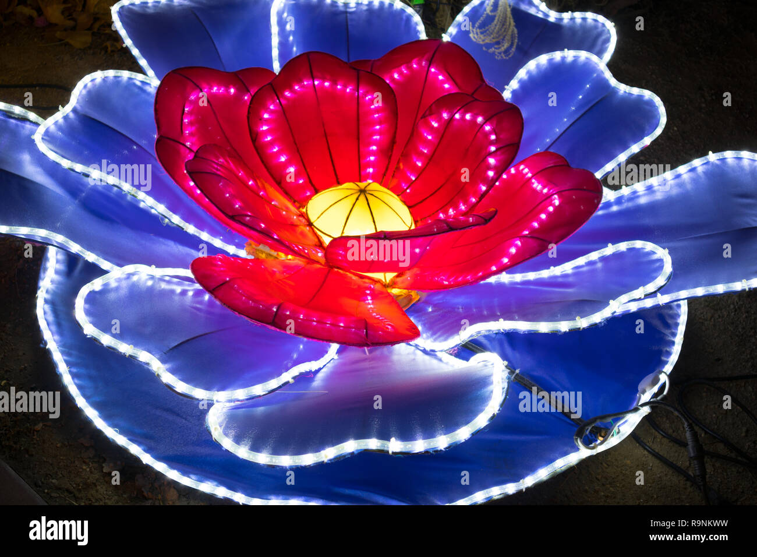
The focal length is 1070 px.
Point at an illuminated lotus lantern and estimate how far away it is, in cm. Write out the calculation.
Position in the image: (337, 198)
Endpoints: (167, 171), (597, 201)
Size in pixels = sqrt((597 - 167)^2 + (201 - 171)^2) = 431 px
Actual size: about 78.7 cm
Distance = focal length * actual size / size in pixels = 1070 * 78.7 / 431 = 195.4 cm
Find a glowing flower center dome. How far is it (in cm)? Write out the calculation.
Position in the image: (356, 211)
Endpoints: (305, 211), (409, 210)
Size in pixels = sqrt((409 - 305)^2 + (211 - 210)^2) = 104 px
Actual size: about 18.8 cm
Distance = focal length * actual size / size in pixels = 1070 * 18.8 / 104 = 193.4 cm
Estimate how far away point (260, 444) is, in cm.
177.7
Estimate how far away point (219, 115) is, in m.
1.973
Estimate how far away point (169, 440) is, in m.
2.107
